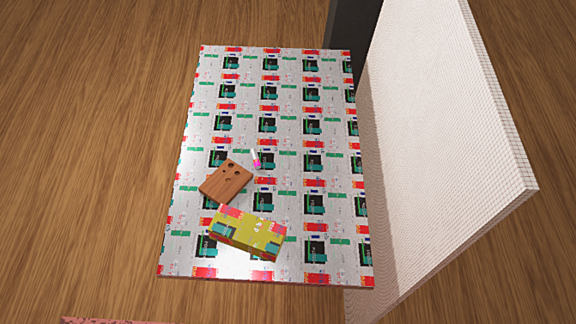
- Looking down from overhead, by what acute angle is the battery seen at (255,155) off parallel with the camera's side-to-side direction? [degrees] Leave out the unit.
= 74
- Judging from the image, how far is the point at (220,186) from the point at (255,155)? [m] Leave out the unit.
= 0.159
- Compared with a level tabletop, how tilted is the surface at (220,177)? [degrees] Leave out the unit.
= 0
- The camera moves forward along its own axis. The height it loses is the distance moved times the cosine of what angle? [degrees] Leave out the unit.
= 36
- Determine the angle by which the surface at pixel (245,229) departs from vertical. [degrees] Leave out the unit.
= 90
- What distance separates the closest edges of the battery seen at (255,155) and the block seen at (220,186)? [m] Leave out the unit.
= 0.026
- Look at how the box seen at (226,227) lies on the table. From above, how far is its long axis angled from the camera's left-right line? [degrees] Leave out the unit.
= 19
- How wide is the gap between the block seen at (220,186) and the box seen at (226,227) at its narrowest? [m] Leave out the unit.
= 0.012
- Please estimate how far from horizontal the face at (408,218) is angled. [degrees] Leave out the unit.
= 90
